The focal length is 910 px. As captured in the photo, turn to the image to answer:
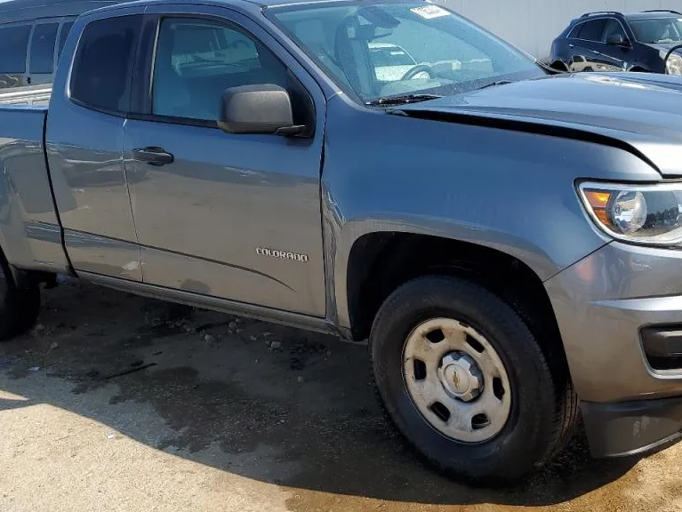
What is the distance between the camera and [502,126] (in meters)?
3.16

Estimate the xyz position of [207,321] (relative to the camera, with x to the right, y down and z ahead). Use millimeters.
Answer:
(-839, 409, 5752)

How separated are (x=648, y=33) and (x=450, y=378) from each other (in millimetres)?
10358

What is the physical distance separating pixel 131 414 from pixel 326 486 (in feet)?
4.27

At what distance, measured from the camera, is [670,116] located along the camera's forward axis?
10.3ft

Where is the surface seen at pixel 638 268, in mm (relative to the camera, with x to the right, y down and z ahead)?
(934, 37, 2851)

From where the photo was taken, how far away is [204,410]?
446cm

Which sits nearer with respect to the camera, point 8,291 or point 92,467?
point 92,467

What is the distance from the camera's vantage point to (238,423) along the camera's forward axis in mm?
4281

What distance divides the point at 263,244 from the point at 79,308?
2.91 m

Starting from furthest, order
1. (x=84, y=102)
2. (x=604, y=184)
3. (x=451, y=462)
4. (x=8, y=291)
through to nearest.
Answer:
1. (x=8, y=291)
2. (x=84, y=102)
3. (x=451, y=462)
4. (x=604, y=184)

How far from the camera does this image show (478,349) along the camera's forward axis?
331cm

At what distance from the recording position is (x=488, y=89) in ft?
12.4

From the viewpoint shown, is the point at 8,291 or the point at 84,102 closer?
the point at 84,102

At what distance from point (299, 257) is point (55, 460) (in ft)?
4.77

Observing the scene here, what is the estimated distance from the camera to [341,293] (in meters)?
3.65

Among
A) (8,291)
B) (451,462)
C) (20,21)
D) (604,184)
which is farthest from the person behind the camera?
(20,21)

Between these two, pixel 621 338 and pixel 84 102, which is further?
pixel 84 102

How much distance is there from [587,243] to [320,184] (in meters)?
1.12

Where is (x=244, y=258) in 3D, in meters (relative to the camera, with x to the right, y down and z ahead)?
(-0.42, 0.01, 3.97)

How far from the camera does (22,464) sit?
4.07 m

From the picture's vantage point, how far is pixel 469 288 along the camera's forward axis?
321 centimetres

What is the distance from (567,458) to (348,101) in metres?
1.68
